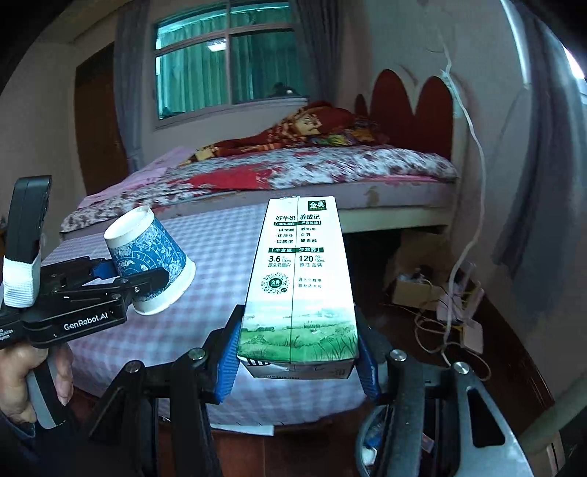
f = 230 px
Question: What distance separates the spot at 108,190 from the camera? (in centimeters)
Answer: 94 cm

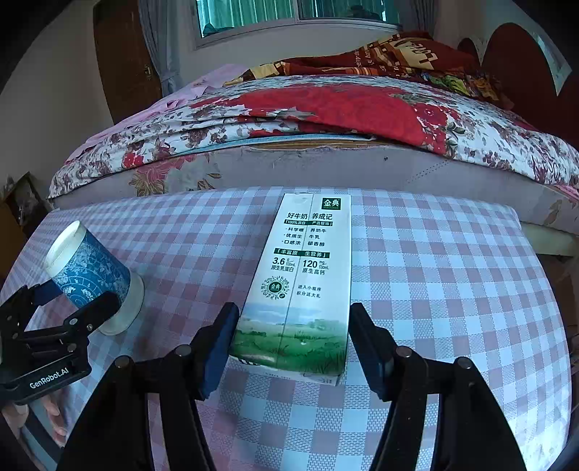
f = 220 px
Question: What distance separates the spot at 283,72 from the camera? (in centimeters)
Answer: 76 cm

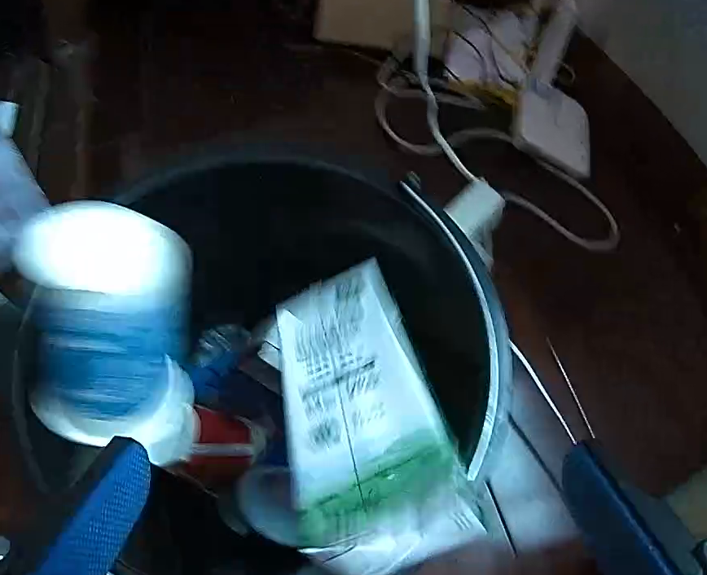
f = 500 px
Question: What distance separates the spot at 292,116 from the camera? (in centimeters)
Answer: 63 cm

